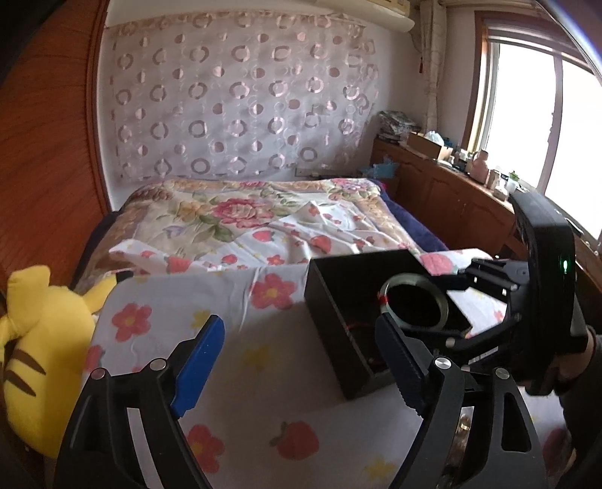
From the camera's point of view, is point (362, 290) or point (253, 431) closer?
point (253, 431)

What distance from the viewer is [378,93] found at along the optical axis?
167.0 centimetres

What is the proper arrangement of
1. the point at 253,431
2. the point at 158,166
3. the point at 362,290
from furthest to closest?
the point at 158,166
the point at 362,290
the point at 253,431

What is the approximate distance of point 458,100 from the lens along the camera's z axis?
51.55 inches

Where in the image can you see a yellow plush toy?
[41, 339]

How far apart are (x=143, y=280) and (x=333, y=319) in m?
0.238

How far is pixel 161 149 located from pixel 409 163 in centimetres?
201.8

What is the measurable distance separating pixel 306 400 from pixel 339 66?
2.159 meters

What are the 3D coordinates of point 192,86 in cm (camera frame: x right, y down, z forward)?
(-82.5, -128.7, 126.0)

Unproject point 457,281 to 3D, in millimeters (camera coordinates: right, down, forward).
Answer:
(153, 24, 188)

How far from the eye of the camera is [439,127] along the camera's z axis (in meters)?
1.612

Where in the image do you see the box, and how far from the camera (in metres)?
[331,301], 0.182 metres

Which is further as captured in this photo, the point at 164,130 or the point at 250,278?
the point at 164,130

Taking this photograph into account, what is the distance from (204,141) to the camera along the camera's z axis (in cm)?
158.1

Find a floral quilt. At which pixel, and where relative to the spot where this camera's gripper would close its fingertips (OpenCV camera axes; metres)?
(233, 214), offset (-0.280, -0.206, 0.799)

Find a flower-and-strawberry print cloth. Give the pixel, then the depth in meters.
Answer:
(226,376), 0.175 meters

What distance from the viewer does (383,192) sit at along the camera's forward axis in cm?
130.3

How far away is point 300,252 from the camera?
746mm

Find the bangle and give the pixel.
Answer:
(414, 305)

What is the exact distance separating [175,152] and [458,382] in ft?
6.679

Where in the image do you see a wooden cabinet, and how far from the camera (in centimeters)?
(452, 196), 129.8 centimeters

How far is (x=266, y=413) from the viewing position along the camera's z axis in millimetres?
154

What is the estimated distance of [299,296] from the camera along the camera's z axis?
0.261 meters
